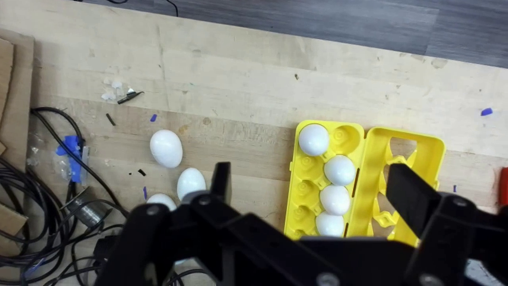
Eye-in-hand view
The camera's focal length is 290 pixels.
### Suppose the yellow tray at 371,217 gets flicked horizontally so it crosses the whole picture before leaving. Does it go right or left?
left

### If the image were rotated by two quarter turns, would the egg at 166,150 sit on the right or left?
right

